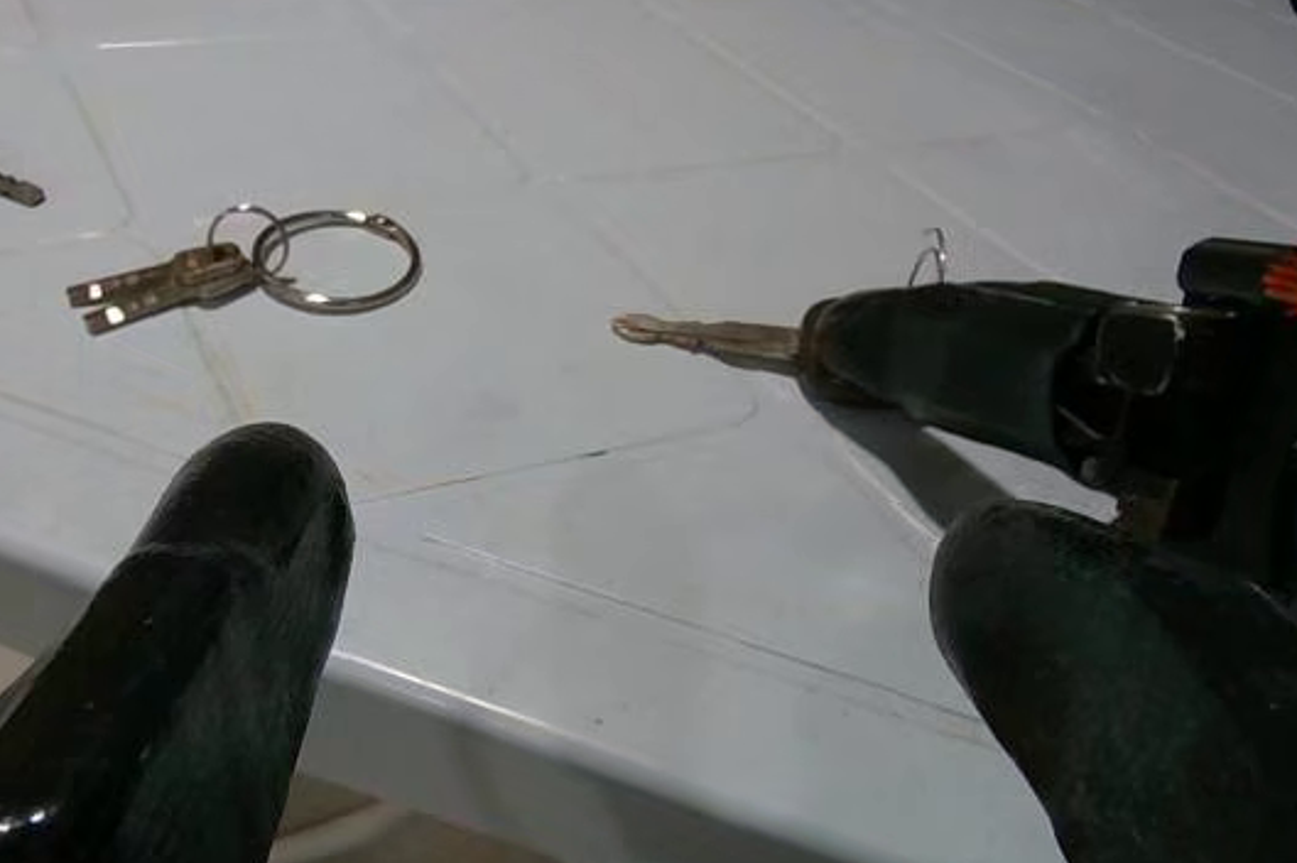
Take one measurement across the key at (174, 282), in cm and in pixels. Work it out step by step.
Real size ≈ 3.7 cm
Edges: (92, 306), (250, 262)
Size in the image = √((250 - 92)² + (306 - 262)²) = 164 px
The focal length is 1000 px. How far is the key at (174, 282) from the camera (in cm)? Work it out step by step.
Distance from the camera = focal length × real size / size in the image = 1000 × 3.7 / 164 = 22.6 cm
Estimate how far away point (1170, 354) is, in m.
0.156
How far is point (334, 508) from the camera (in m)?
0.099
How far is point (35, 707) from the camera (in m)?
0.061
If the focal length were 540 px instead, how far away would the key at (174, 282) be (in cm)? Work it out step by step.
Distance from the camera = focal length × real size / size in the image = 540 × 3.7 / 164 = 12.2 cm
